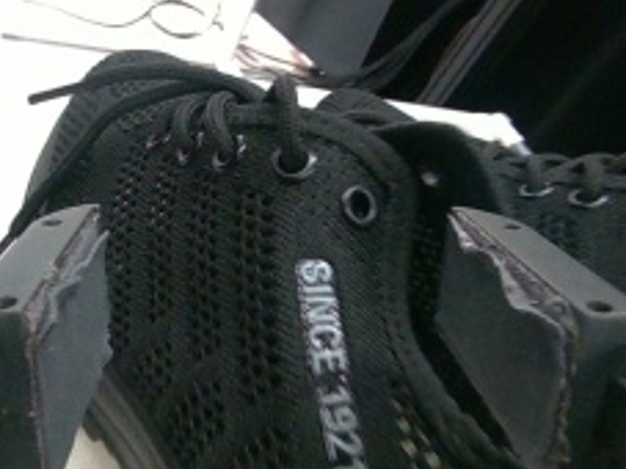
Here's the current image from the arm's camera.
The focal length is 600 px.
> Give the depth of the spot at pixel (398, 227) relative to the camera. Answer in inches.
Depth: 5.5 inches.
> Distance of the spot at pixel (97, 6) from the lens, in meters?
Roughly 1.777 meters from the viewpoint.
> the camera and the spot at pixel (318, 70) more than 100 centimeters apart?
Yes.
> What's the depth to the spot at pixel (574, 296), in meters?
Depth: 0.081 meters.
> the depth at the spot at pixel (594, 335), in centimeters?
7.7 centimeters or so.
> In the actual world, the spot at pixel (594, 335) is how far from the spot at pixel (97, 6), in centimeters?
That's roughly 196.6 centimeters.
